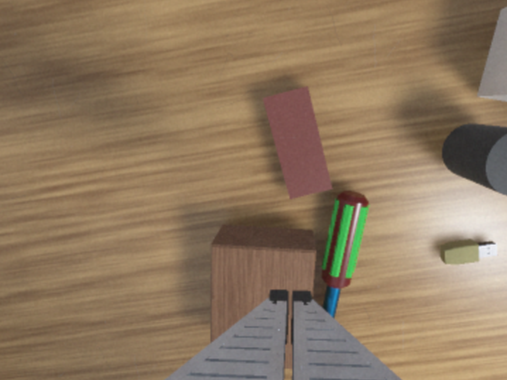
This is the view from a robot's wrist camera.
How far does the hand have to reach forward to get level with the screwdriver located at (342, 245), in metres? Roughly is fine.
Roughly 0.08 m.
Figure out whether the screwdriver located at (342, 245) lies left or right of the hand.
Right.
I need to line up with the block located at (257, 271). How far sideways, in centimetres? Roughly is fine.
Left 2 cm.
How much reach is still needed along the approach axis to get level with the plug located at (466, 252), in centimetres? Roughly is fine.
Roughly 9 cm.
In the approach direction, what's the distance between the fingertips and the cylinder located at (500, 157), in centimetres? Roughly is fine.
Roughly 5 cm.
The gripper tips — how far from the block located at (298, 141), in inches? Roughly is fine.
Roughly 4 in.
